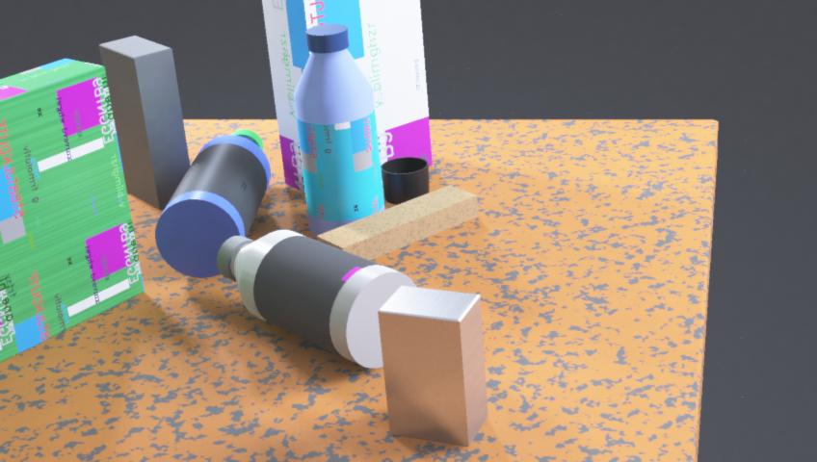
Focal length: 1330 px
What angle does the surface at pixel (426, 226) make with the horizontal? About 90°.
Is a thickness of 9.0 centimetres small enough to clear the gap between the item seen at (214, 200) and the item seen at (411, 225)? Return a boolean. False
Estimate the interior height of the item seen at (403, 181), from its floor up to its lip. About 2.4 centimetres.
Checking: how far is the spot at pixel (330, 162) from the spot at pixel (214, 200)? About 9.2 centimetres.
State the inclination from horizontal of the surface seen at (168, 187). About 90°.
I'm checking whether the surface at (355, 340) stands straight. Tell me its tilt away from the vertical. About 0°.
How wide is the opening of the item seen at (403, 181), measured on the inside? About 3.5 centimetres.
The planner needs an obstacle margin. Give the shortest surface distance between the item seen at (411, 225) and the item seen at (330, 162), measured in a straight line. About 0.5 centimetres.
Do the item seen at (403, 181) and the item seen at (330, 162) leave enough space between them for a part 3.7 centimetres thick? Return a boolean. False
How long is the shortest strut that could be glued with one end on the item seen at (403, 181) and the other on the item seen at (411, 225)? About 2.3 centimetres.
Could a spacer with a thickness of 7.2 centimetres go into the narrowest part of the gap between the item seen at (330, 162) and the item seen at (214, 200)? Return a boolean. False
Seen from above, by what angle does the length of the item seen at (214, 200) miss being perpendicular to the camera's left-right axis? About 6°.
